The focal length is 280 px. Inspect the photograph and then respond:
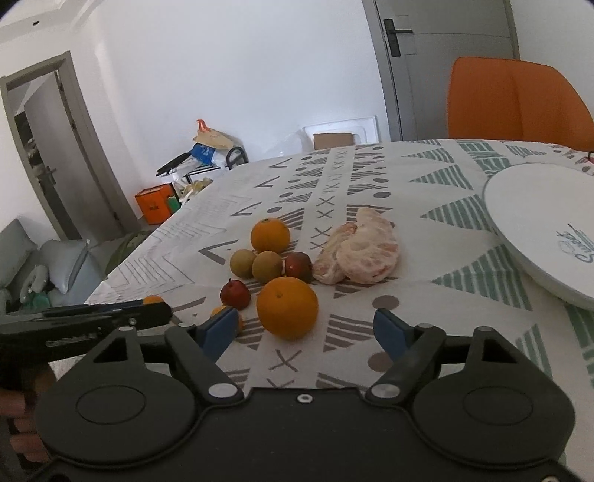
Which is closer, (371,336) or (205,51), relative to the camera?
(371,336)

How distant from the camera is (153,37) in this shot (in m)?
1.405

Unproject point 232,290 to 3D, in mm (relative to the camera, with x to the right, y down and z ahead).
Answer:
(-58, 36, 214)

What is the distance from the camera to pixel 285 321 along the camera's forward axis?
0.560 feet

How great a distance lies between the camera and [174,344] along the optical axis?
75 millimetres

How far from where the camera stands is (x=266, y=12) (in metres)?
1.216

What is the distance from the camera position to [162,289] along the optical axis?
0.263 metres

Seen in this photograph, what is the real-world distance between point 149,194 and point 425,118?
88.80 inches

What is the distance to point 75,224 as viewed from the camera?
2.366m

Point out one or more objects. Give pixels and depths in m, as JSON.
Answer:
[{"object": "large orange", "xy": [288, 312], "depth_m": 0.170}, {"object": "orange chair", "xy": [516, 100], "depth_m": 0.496}, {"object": "tablecloth", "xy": [427, 260], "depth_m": 0.207}, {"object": "white plate", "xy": [538, 230], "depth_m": 0.184}]

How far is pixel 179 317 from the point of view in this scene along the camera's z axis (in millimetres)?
225

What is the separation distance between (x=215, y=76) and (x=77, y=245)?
139.4cm

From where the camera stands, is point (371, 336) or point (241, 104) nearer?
point (371, 336)

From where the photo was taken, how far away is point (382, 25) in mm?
1117

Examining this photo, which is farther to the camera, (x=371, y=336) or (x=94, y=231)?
(x=94, y=231)

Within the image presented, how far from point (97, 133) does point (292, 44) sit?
6.369ft

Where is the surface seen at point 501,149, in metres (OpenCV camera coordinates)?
(0.309, -0.151, 0.338)

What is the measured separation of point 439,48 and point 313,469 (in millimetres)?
1717
